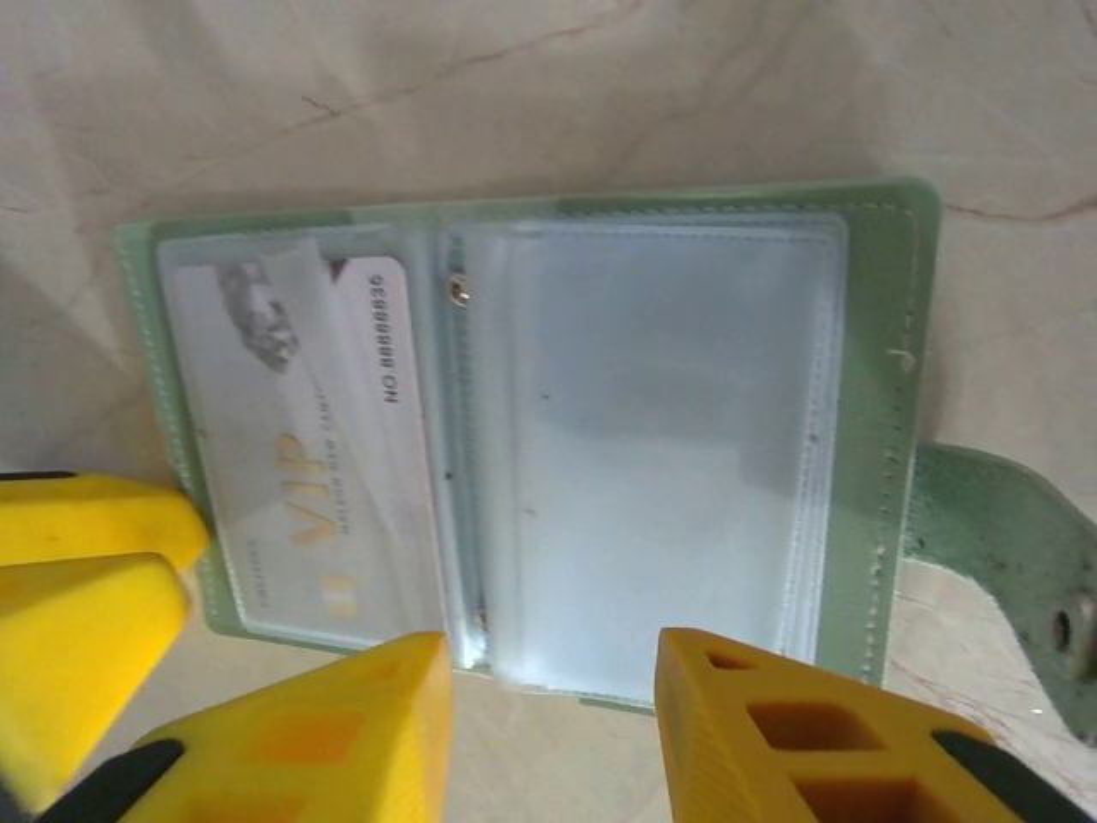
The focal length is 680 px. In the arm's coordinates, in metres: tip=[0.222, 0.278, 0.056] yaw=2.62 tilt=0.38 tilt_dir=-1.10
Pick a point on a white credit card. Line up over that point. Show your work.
White credit card: at (295, 347)
Where the gripper would land: (612, 551)
Offset right in the image: about -0.063 m
Offset up in the image: about 0.038 m
Image right, in the arm's axes = (cos(yaw), sin(yaw)) = (cos(2.62), sin(2.62)) = (-0.867, 0.498)
Image up, in the arm's axes = (-sin(yaw), cos(yaw)) = (-0.498, -0.867)
Move = offset right * image right + offset up * image up = -0.063 * (-0.867, 0.498) + 0.038 * (-0.498, -0.867) = (0.036, -0.064) m
Target = tip + move = (0.222, 0.278) + (0.036, -0.064) = (0.258, 0.214) m
Distance to move = sqrt(0.036^2 + (-0.064)^2) = 0.073 m
Lined up already (within 0.02 m)? 0.073 >= 0.02, so no
